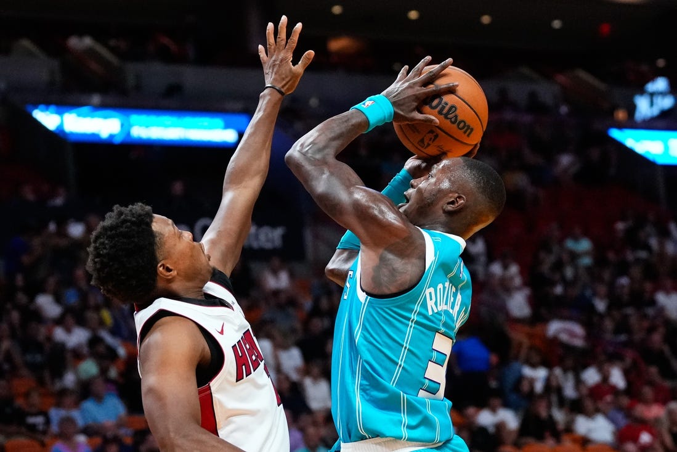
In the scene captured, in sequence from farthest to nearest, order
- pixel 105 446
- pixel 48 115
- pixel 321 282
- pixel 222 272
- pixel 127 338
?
1. pixel 48 115
2. pixel 321 282
3. pixel 127 338
4. pixel 105 446
5. pixel 222 272

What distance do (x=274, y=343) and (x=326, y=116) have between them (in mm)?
6912

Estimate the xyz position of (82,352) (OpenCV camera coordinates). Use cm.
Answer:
(-275, 136, 999)

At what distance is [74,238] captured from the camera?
12.0 metres

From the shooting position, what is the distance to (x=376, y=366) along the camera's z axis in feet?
11.0

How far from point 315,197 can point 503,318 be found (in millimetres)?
9781

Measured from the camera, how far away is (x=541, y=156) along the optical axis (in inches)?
719

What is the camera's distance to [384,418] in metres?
3.32

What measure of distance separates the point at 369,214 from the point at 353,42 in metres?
19.6

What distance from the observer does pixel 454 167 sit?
368cm

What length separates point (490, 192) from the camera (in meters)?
3.64

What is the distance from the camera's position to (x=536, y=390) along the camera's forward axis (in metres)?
11.3

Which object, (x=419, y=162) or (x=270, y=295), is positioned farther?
(x=270, y=295)

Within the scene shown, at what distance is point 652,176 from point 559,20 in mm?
4695

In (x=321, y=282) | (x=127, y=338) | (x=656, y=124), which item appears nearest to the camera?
(x=127, y=338)

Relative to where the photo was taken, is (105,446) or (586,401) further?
(586,401)

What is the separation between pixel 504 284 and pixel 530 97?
267 inches

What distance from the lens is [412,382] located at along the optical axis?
11.1 feet

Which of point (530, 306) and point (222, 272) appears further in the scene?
point (530, 306)

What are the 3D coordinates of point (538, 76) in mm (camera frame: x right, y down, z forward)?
(4603, -3441, 21328)

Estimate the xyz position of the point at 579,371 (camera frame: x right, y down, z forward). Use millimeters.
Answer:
(3132, 1890, 12062)

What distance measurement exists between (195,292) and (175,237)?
0.20m

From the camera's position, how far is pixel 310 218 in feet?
49.0
